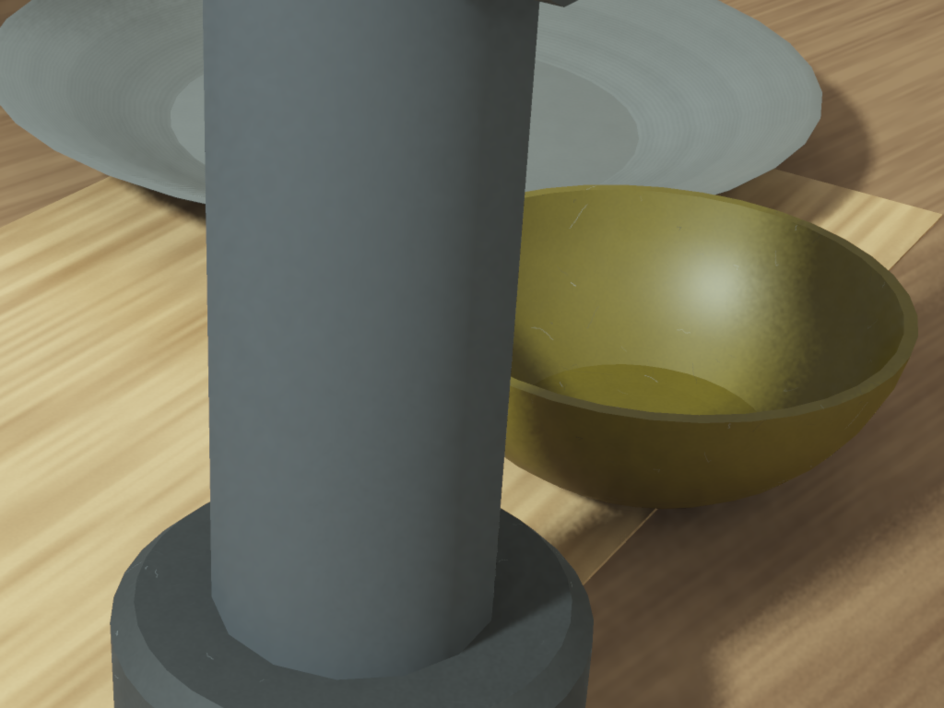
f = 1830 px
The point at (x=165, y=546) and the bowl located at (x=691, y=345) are 171 mm apart.
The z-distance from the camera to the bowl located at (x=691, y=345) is 444 mm.
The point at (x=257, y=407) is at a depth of 268 mm.
